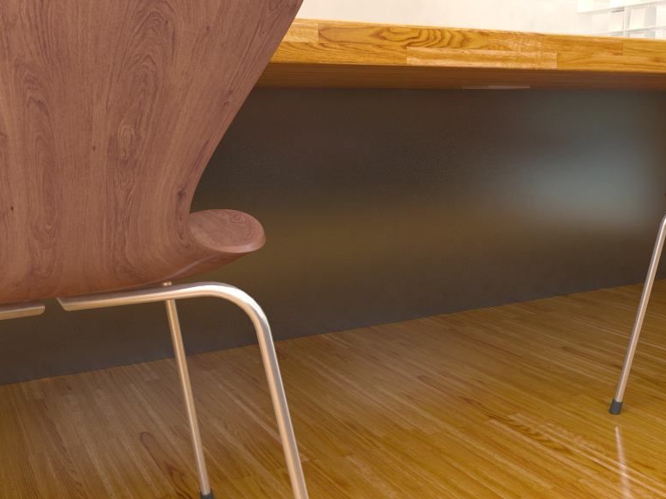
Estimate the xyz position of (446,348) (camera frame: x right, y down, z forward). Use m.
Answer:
(0.24, 0.21, 1.65)

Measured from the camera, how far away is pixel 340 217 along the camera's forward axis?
175cm

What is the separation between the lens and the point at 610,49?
1076mm

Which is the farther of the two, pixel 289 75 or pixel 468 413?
pixel 468 413

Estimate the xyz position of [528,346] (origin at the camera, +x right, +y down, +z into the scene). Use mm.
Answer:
(424, 210, 1660)

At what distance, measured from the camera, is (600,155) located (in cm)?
210

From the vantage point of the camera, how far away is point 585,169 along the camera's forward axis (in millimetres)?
2085

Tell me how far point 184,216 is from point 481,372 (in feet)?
3.38

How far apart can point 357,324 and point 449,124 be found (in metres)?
0.53

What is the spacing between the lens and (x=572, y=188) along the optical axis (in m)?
2.07

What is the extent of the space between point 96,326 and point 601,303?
1.28 metres

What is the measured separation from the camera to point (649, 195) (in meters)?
2.22

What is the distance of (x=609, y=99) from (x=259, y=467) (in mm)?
1490

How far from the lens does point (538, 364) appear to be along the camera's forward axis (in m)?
1.54

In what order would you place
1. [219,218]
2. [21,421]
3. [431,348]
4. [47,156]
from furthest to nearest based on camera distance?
[431,348] → [21,421] → [219,218] → [47,156]

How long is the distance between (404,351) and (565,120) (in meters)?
0.83

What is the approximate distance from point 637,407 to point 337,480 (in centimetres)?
57

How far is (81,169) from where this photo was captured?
1.77 ft

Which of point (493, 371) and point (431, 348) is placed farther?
point (431, 348)

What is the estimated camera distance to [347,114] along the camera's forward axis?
171cm

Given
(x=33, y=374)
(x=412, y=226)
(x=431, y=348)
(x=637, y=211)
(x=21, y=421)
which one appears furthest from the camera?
(x=637, y=211)

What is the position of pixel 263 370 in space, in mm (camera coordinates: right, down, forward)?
(-137, 239, 1522)

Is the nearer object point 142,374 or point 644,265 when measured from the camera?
point 142,374
